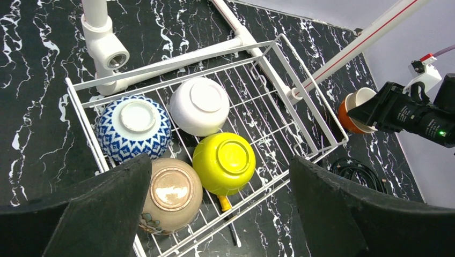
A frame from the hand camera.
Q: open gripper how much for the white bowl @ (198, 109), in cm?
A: approximately 9.9 centimetres
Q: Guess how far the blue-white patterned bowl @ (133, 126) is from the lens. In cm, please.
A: approximately 32.5 centimetres
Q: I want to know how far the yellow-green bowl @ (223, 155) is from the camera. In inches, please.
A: approximately 14.5 inches
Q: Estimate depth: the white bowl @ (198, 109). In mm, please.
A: approximately 384 millimetres
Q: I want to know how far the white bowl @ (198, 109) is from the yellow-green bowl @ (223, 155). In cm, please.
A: approximately 8.7 centimetres
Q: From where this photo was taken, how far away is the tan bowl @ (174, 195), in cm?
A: approximately 30.6 centimetres
